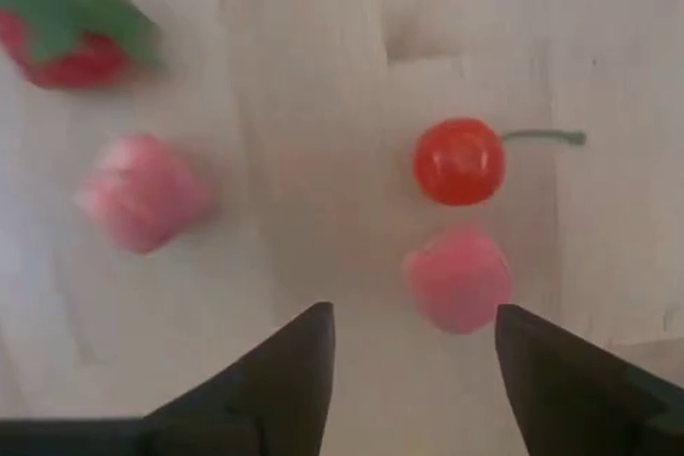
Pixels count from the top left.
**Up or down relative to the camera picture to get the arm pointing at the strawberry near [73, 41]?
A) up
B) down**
A) up

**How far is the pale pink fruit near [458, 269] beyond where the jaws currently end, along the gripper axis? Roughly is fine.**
3 centimetres

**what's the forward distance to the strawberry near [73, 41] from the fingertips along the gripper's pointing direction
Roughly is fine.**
2 centimetres

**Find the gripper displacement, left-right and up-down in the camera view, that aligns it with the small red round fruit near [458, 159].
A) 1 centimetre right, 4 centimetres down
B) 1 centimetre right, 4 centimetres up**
B) 1 centimetre right, 4 centimetres up

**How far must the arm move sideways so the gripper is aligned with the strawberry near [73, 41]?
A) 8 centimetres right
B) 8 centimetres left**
B) 8 centimetres left

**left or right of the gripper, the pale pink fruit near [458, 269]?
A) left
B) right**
B) right

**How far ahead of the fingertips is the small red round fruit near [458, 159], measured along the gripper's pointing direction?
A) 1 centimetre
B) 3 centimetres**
B) 3 centimetres

